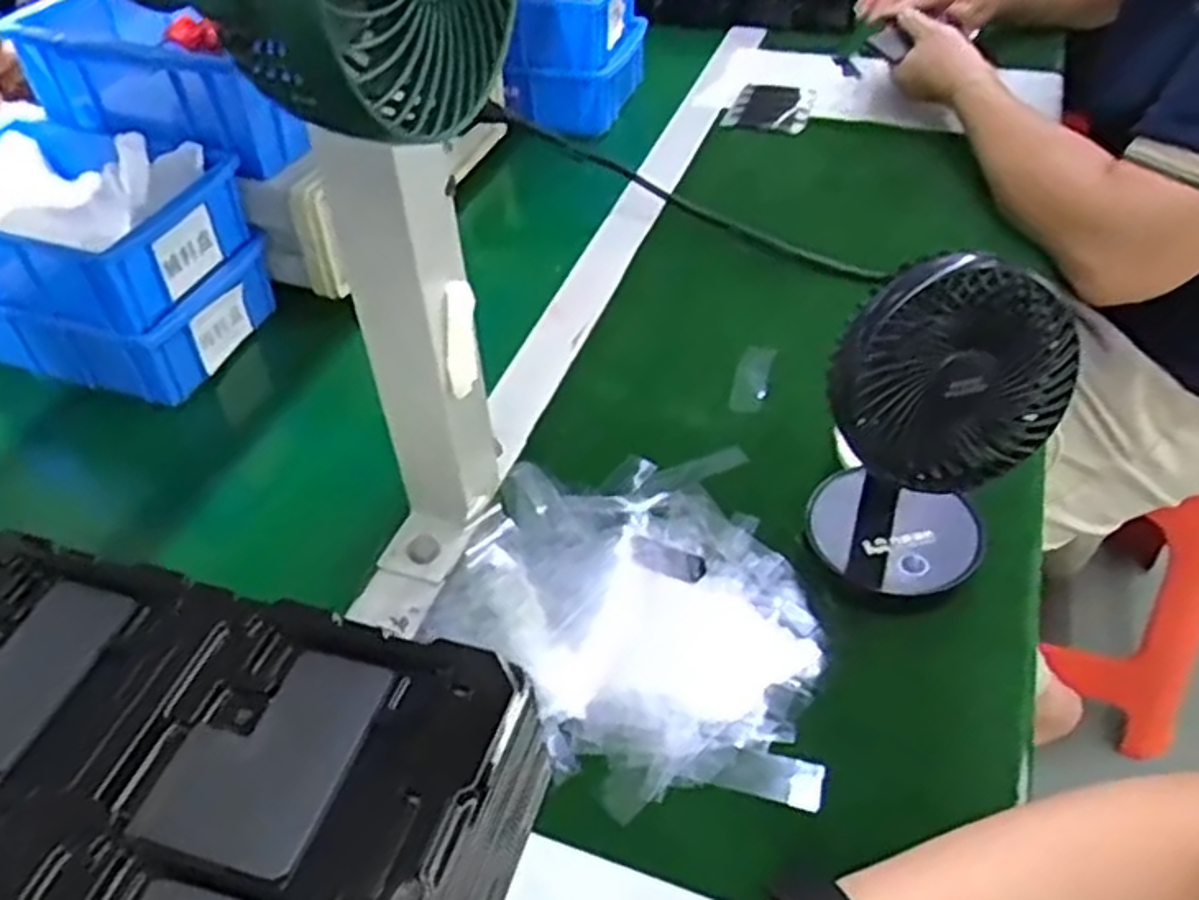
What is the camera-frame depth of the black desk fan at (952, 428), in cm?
46.8
